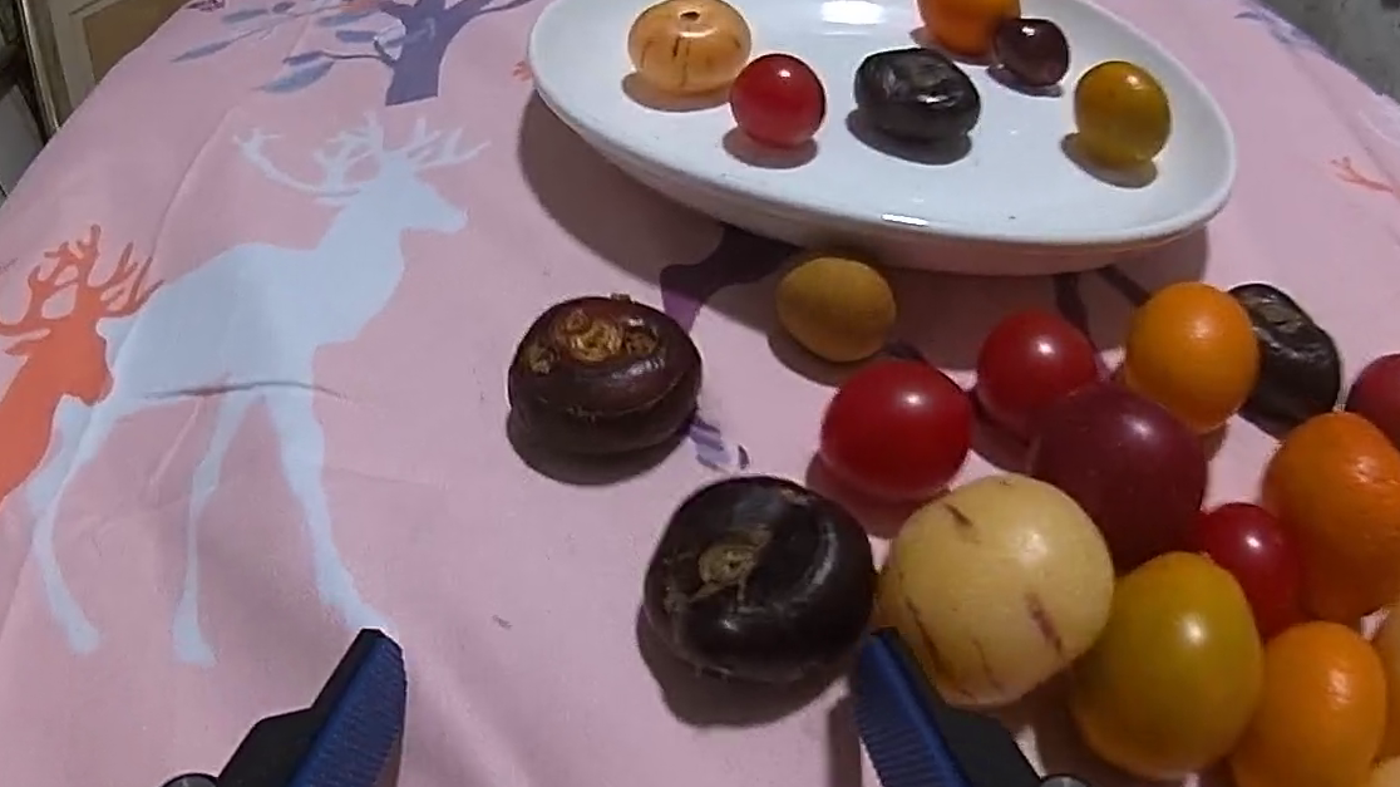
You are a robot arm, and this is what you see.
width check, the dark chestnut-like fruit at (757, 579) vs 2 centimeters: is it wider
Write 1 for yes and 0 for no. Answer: 1
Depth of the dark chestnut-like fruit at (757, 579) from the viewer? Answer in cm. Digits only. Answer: 12.4
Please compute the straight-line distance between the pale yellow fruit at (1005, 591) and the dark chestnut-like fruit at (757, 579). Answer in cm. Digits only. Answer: 4.1
